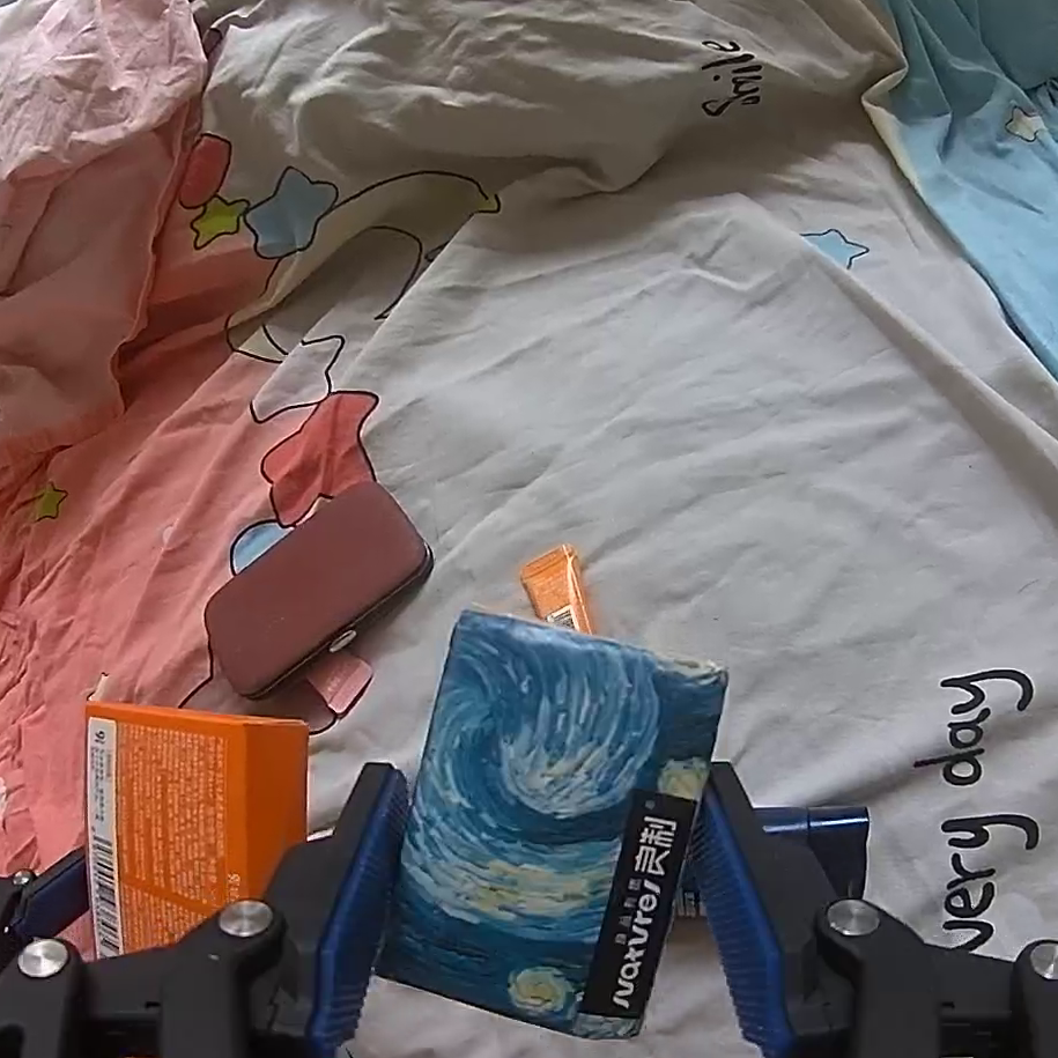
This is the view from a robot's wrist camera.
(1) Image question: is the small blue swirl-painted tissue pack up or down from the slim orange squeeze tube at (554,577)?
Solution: down
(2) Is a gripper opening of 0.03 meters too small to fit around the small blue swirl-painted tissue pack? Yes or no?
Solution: yes
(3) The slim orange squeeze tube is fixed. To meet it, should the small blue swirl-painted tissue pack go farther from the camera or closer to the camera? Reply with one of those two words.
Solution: farther
